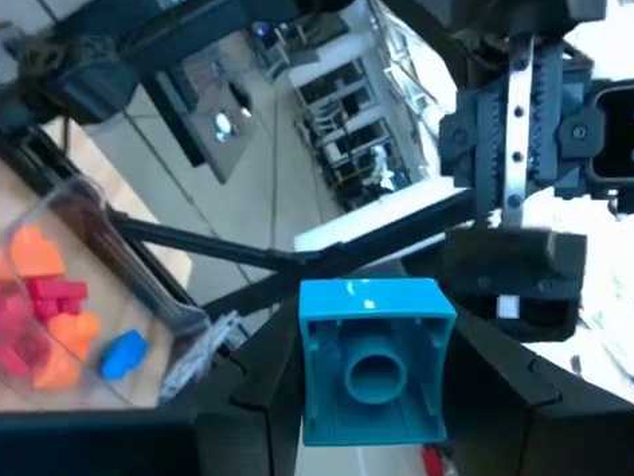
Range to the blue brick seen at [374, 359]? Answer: Around 9.1 cm.
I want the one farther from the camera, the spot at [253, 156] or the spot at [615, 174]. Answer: The spot at [253, 156].
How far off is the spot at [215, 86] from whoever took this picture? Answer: Around 115.1 cm.
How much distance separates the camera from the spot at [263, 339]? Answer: Around 8.2 cm.
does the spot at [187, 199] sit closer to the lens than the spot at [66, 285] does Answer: No.
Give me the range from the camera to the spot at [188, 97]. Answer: Around 93.2 cm.
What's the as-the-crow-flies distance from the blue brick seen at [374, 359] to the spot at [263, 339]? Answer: Around 2.4 cm.
